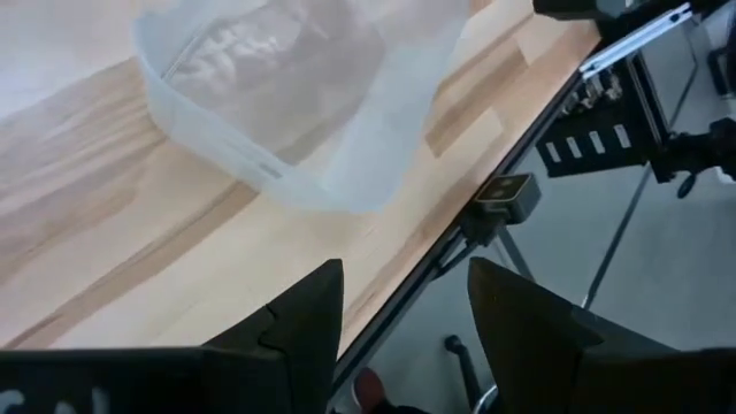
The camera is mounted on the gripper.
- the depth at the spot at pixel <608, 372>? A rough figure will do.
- 5 centimeters
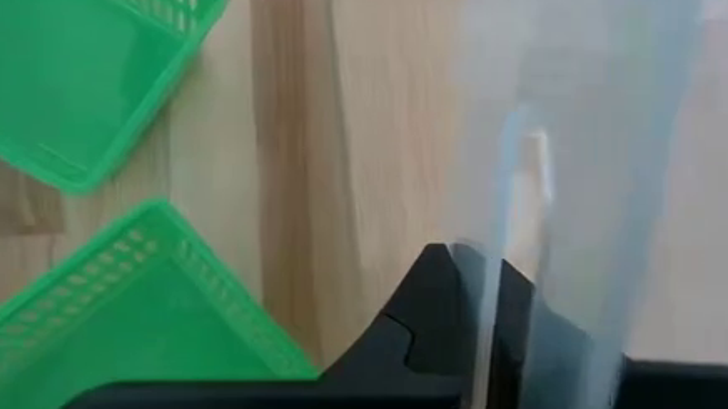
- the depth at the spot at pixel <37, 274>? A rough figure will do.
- 27 centimeters
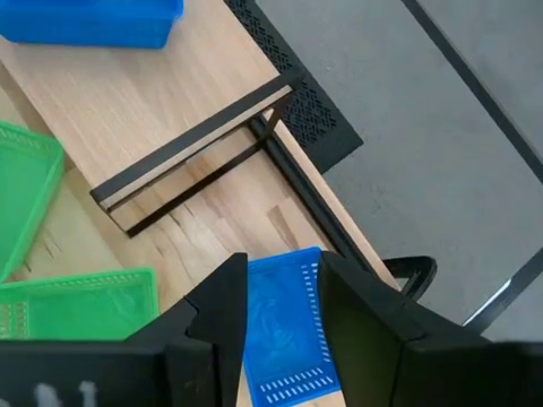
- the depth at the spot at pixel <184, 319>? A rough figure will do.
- 6 centimeters
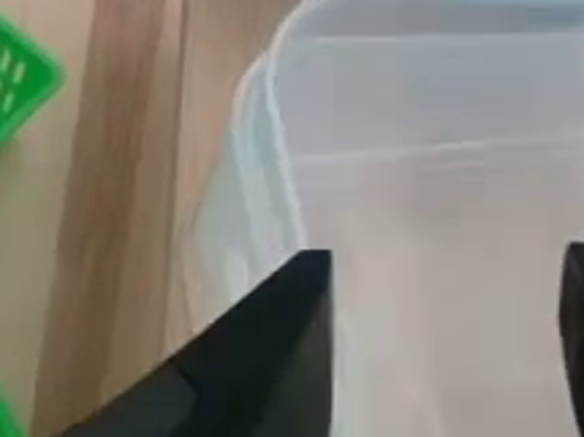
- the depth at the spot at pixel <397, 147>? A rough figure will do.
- 29 centimeters
